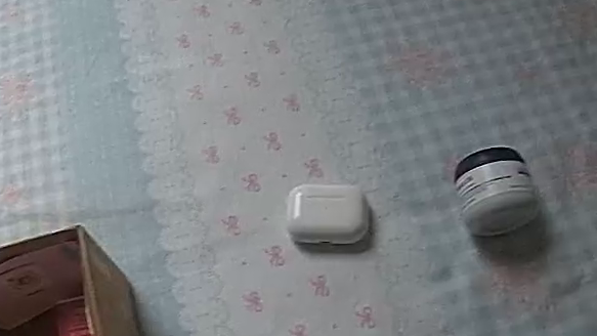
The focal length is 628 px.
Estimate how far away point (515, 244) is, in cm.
44.3
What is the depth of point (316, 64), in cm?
50.8
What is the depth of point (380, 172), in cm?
47.0
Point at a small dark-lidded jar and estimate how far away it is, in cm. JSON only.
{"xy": [499, 192], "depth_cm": 40.7}
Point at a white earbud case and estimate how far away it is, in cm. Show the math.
Position in the image: (329, 216)
Edges: (287, 217), (371, 217)
Size in pixels = 371 − 287 = 84 px
True size ≈ 5.9 cm
Distance = focal length × true size / size in pixels = 628 × 5.9 / 84 = 44.1 cm
